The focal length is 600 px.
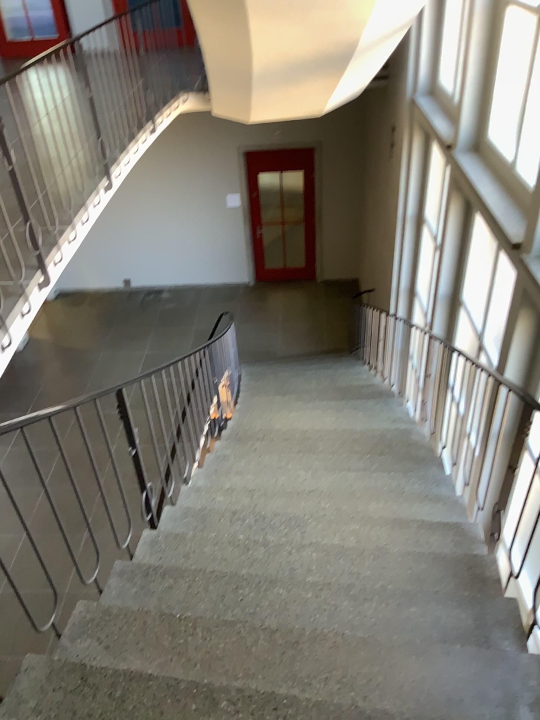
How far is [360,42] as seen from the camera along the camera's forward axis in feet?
13.9

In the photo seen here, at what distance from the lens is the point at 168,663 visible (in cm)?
190

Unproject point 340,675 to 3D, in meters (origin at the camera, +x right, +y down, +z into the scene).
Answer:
(0.23, 1.02, 1.89)

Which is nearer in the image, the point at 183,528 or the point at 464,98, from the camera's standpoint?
the point at 183,528

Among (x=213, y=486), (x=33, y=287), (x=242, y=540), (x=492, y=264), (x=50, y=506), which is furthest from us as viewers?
(x=492, y=264)

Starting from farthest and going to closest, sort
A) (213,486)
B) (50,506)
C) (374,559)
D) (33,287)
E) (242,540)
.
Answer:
(213,486), (33,287), (242,540), (374,559), (50,506)

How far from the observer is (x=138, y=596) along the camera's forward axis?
2.31m

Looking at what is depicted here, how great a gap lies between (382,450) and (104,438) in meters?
2.30

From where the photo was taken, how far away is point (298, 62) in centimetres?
428

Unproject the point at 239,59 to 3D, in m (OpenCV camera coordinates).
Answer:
(-0.21, -2.05, 4.16)

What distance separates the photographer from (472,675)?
190 centimetres

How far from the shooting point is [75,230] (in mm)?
3836

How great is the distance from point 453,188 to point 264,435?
2.37m

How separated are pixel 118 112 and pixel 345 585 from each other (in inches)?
147

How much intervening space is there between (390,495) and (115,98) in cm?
343

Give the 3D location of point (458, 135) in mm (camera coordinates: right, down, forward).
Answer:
(1360, -1558, 4273)

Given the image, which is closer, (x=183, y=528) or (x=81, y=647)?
(x=81, y=647)

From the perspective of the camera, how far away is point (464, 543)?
279 centimetres

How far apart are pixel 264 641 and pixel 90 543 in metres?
0.76

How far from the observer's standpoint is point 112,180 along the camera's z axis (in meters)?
4.38

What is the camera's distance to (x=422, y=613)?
221cm

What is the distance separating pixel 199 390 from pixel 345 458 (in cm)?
108

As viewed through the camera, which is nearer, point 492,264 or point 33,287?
point 33,287
